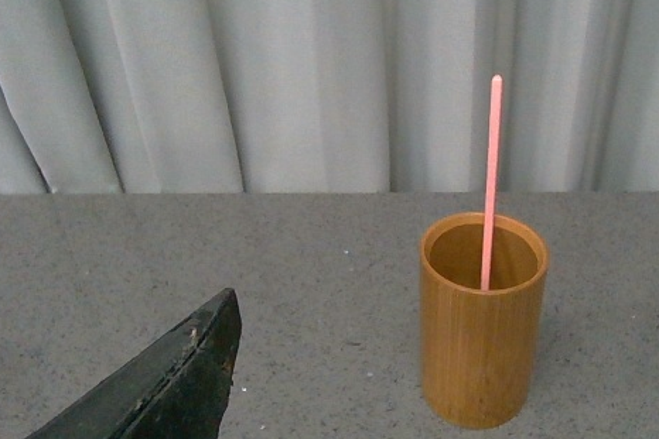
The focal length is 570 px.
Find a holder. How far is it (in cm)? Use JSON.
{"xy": [481, 319], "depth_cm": 33.4}
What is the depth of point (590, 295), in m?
0.505
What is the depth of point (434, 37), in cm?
58.0
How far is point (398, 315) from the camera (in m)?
0.483
